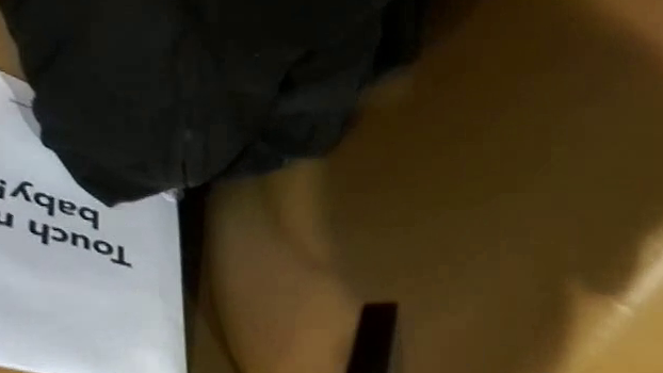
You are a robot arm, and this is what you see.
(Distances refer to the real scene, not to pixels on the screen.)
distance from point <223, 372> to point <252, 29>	29.1 centimetres
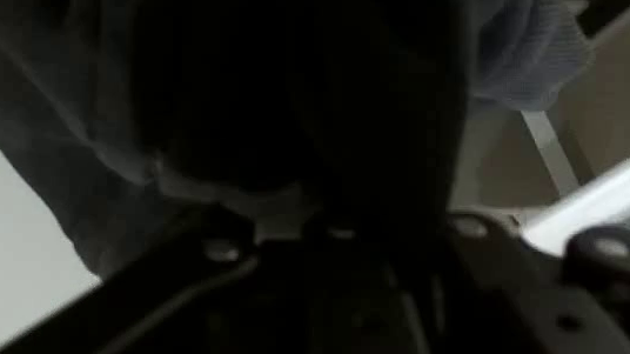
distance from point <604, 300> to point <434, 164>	3.0 centimetres
